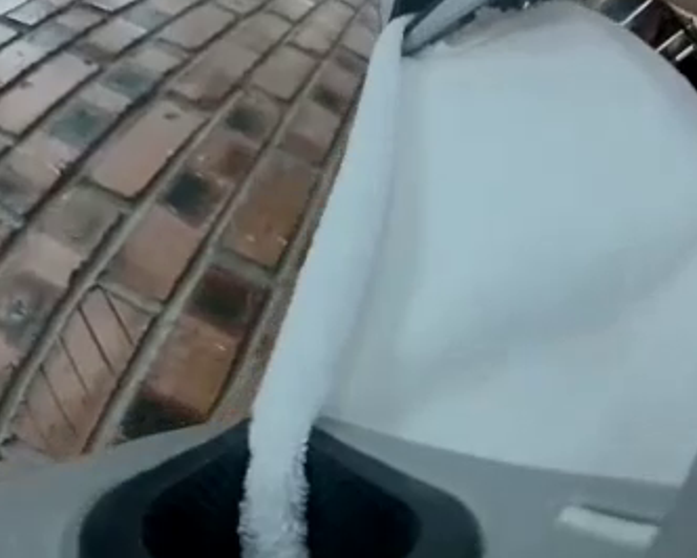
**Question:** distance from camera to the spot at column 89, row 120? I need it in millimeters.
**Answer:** 188 millimeters

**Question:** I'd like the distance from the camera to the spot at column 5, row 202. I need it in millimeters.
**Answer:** 138 millimeters

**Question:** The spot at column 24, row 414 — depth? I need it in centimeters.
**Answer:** 11.8 centimeters

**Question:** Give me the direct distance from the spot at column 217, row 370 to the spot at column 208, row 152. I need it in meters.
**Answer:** 0.180 meters

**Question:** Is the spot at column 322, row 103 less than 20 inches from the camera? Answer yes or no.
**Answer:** Yes

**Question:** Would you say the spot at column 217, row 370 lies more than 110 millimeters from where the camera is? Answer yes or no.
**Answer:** Yes

